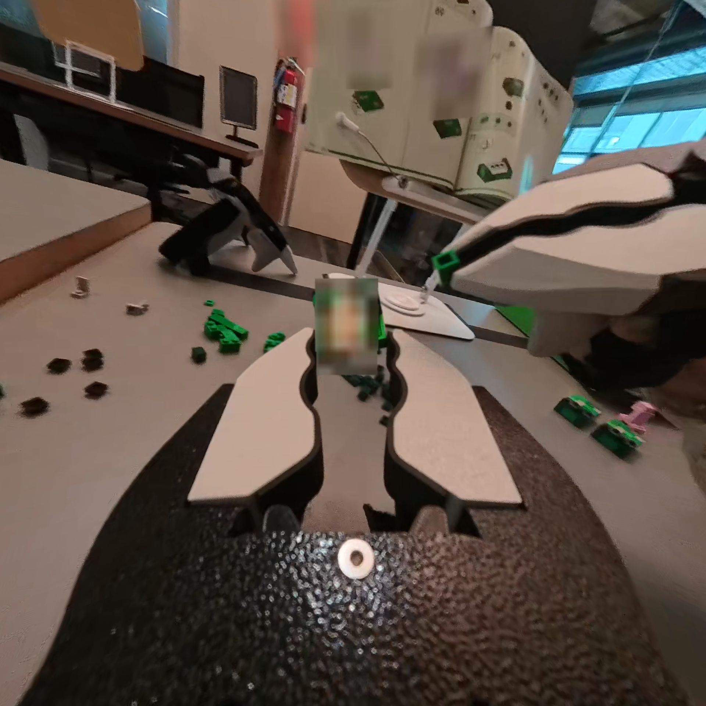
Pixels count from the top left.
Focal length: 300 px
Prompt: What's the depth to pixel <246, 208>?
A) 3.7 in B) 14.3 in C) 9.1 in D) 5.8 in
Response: B

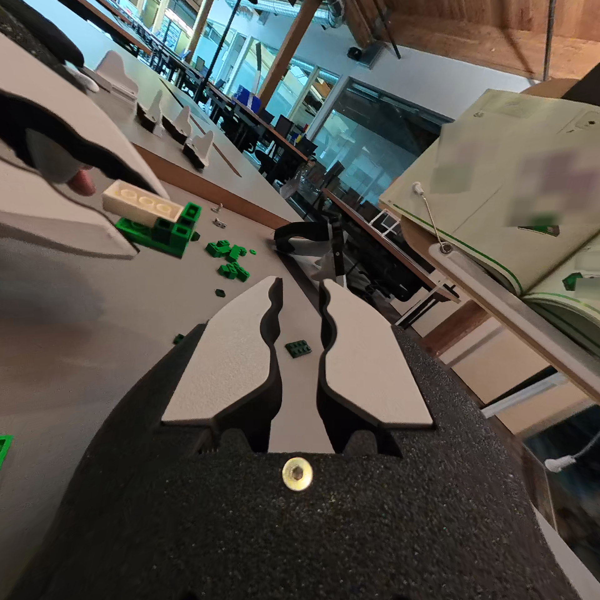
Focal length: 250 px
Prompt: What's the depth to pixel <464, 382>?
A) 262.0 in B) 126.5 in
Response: B

